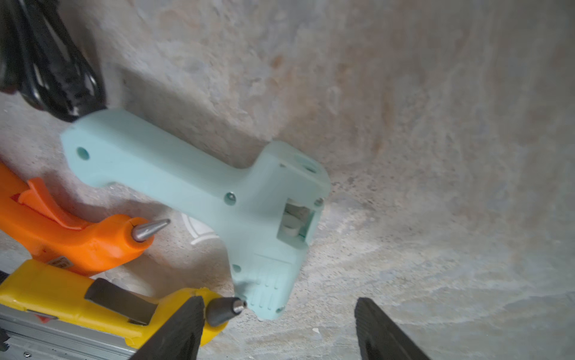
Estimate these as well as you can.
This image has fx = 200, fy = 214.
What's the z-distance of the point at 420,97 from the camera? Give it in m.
0.080 m
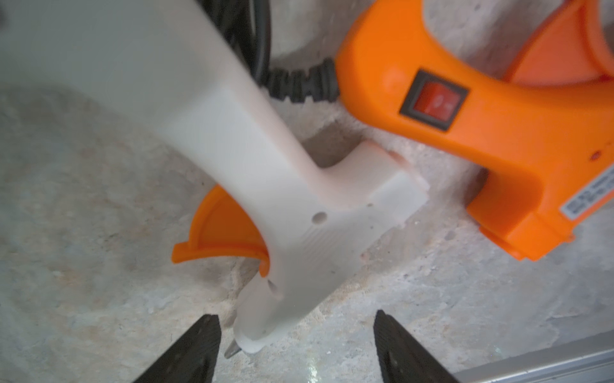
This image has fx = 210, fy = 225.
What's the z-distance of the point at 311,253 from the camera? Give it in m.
0.065 m
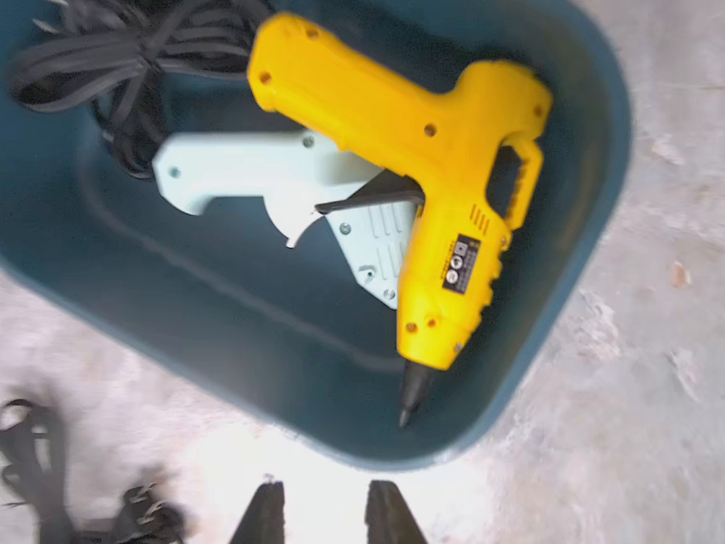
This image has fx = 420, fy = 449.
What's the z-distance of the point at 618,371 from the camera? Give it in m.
0.213 m
